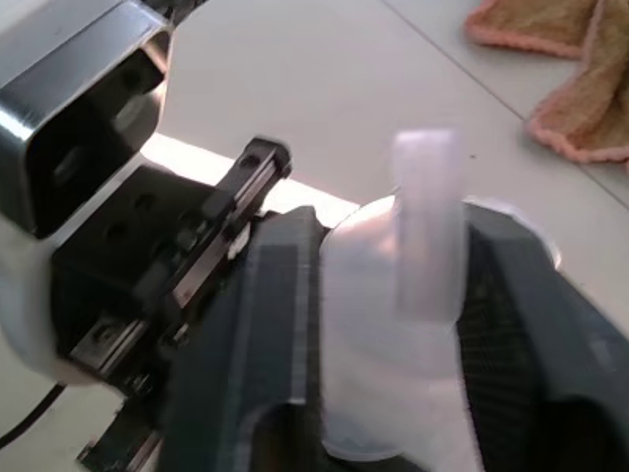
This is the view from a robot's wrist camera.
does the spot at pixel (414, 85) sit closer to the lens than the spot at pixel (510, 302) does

no

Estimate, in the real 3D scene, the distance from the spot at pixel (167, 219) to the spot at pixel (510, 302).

9.7 cm

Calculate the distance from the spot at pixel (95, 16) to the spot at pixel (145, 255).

5.4 cm

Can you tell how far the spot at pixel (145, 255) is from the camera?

14.2 cm

